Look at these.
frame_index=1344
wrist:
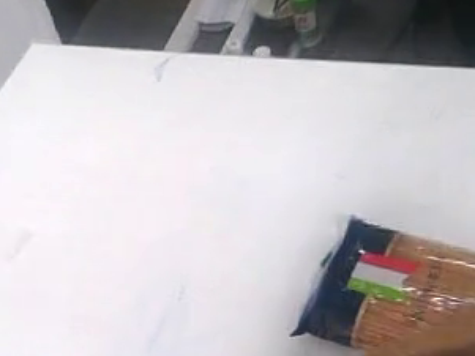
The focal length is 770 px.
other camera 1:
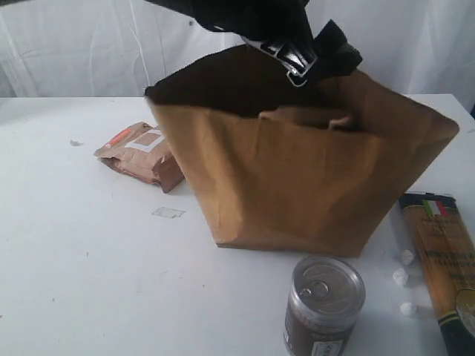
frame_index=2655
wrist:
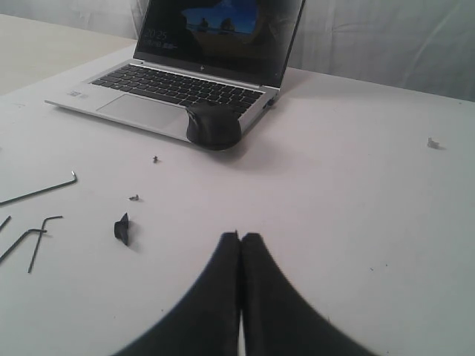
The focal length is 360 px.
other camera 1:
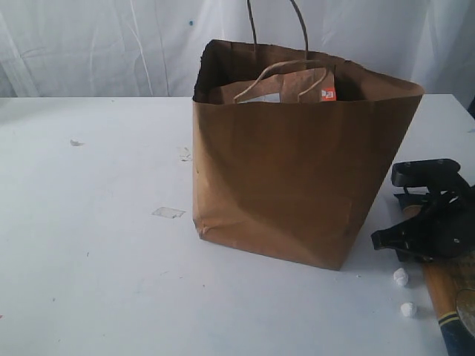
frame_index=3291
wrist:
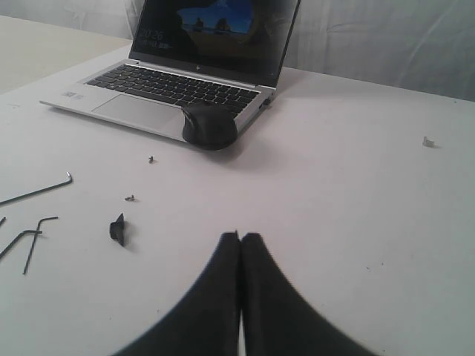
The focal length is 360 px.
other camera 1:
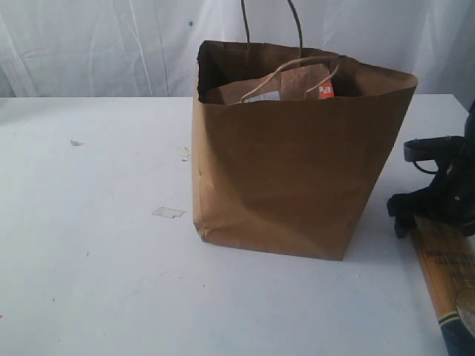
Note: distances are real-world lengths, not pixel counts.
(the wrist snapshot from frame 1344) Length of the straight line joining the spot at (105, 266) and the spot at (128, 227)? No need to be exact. 0.04 m
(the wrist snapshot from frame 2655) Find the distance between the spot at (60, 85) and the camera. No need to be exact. 0.62 m
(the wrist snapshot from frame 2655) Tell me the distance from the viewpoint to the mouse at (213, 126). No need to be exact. 0.44 m
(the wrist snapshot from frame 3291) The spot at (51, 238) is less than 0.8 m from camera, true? Yes
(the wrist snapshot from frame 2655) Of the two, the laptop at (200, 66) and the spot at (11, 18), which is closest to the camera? The laptop at (200, 66)
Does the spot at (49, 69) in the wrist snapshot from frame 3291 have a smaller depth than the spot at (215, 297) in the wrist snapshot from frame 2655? No
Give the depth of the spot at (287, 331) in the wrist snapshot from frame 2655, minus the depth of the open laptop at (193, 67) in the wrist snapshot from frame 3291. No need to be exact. -0.58 m
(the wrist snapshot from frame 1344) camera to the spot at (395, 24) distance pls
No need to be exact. 1.82 m
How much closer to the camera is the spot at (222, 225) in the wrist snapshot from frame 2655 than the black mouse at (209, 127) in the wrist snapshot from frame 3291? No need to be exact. 0.08 m
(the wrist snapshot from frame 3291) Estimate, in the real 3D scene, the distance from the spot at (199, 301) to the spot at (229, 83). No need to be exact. 0.56 m
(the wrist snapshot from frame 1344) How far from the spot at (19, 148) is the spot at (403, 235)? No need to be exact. 0.35 m
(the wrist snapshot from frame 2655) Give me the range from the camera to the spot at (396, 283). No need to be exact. 0.31 m
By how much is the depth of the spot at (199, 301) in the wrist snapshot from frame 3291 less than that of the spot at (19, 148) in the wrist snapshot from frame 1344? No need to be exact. 0.59 m
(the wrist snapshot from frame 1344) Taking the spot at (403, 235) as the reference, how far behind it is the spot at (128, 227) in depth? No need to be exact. 0.09 m
